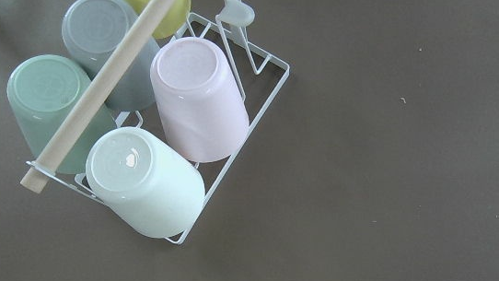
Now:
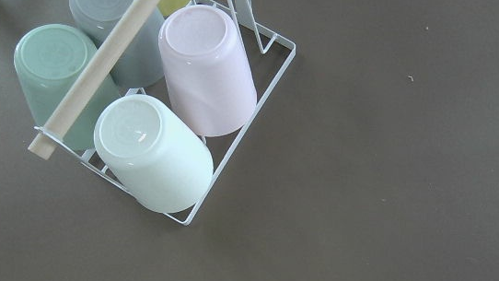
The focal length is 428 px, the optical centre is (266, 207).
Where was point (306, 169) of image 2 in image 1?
[298, 190]
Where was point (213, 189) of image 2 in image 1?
[205, 210]
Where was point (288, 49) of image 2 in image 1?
[282, 69]
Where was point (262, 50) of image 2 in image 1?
[256, 71]
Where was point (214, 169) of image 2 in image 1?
[206, 192]
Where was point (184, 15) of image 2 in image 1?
[176, 48]
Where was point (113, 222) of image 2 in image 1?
[107, 241]
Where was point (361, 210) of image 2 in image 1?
[352, 231]
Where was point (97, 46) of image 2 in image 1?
[90, 78]
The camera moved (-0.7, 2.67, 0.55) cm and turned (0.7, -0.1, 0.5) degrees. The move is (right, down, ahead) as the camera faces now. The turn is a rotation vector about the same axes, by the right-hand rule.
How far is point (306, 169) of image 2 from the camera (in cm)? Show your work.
Match in image 1: (298, 190)
Lens distortion: small
Without the rotation = (298, 190) rotated by (-0.7, 0.1, -0.5) degrees = (299, 195)
Shift in y = 195 - 169 = 26 px
Pixels from centre = 195 - 207 = -12 px
Depth = (focal length * move down - pixels from centre * move ahead) / shift = (428 * 2.67 - (-12) * 0.55) / 26 = (1142.76 - (-6.6)) / 26 = 1149.36 / 26 = 44.2 cm
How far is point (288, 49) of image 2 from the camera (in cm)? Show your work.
Match in image 1: (282, 69)
Lens distortion: small
Without the rotation = (282, 69) rotated by (-0.7, 0.1, -0.5) degrees = (282, 75)
Shift in y = 75 - 49 = 26 px
Pixels from centre = 75 - 207 = -132 px
Depth = (focal length * move down - pixels from centre * move ahead) / shift = (428 * 2.67 - (-132) * 0.55) / 26 = (1142.76 - (-72.6)) / 26 = 1215.36 / 26 = 46.7 cm
